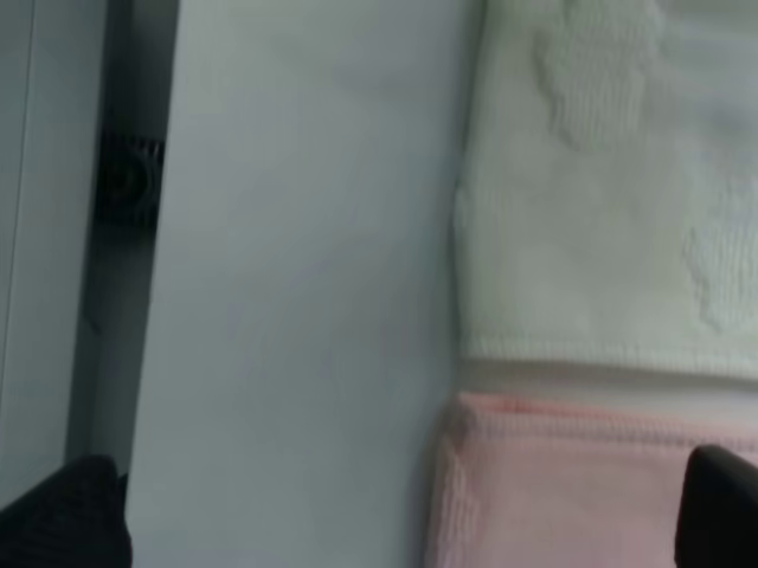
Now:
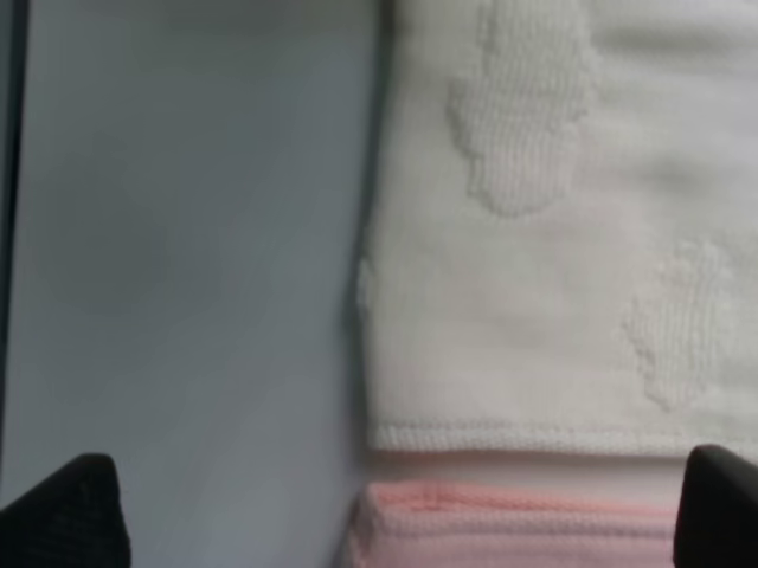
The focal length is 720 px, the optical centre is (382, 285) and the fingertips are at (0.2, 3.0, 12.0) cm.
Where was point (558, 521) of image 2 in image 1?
[626, 430]
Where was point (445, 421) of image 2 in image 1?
[528, 335]
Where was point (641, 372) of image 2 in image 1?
[697, 296]
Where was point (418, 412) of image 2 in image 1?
[505, 326]
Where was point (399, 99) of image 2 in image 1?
[492, 47]
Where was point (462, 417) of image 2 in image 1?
[542, 331]
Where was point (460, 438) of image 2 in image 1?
[541, 350]
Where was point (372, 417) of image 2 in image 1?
[465, 329]
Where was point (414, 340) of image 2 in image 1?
[501, 261]
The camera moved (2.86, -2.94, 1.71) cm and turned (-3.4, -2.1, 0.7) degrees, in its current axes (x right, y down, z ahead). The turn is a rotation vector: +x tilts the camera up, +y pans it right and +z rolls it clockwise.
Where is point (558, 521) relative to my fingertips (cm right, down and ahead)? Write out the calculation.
In image 1: (626, 430)
Lens distortion: small
Without the rotation = (626, 430) rotated by (3.4, 2.1, -0.7) degrees = (655, 384)
Parallax in y = 384 - 521 = -137 px
Pixels from centre = 384 - 285 = 99 px
Depth = (focal length * move down - pixels from centre * move ahead) / parallax = (720 * (-2.94) - 99 * 1.71) / (-137) = (-2116.8 - 169.29) / (-137) = -2286.09 / (-137) = 16.7 cm
Right of the camera = (x - centre x) * depth / focal length = (558 - 382) * 16.7 / 720 = 4.1 cm
Down from the camera = (y - centre y) * depth / focal length = (521 - 285) * 16.7 / 720 = 5.5 cm
From the fingertips = (right, down, depth) - fingertips = (4.1, 5.5, 16.7) - (0.2, 3.0, 12.0) = (3.9, 2.5, 4.7) cm
Would the fingertips close on that exact spot? no
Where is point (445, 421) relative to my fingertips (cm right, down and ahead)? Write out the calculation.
In image 1: (528, 335)
Lens distortion: small
Without the rotation = (528, 335) rotated by (3.4, 2.1, -0.7) degrees = (556, 290)
Parallax in y = 290 - 421 = -131 px
Pixels from centre = 290 - 285 = 5 px
Depth = (focal length * move down - pixels from centre * move ahead) / parallax = (720 * (-2.94) - 5 * 1.71) / (-131) = (-2116.8 - 8.55) / (-131) = -2125.35 / (-131) = 16.2 cm
Right of the camera = (x - centre x) * depth / focal length = (445 - 382) * 16.2 / 720 = 1.4 cm
Down from the camera = (y - centre y) * depth / focal length = (421 - 285) * 16.2 / 720 = 3.1 cm
From the fingertips = (right, down, depth) - fingertips = (1.4, 3.1, 16.2) - (0.2, 3.0, 12.0) = (1.2, 0.1, 4.2) cm
Would the fingertips close on that exact spot? no
